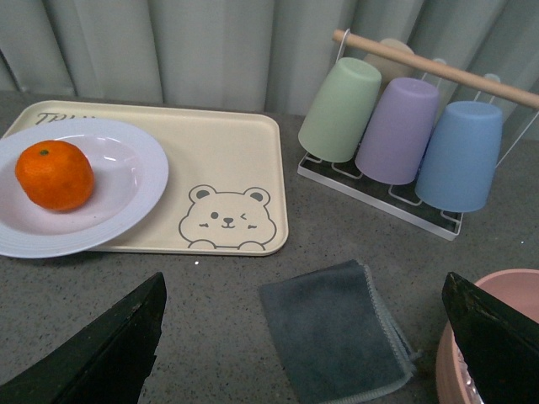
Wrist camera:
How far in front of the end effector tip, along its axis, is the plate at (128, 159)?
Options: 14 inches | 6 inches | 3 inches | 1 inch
14 inches
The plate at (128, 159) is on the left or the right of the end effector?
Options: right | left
left
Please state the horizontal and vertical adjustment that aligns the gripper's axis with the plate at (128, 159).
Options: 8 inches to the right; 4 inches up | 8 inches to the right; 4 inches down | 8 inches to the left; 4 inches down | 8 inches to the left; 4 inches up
8 inches to the left; 4 inches down
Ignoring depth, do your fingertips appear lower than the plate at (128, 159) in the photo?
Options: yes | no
yes
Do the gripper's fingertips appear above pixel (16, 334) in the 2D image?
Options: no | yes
yes
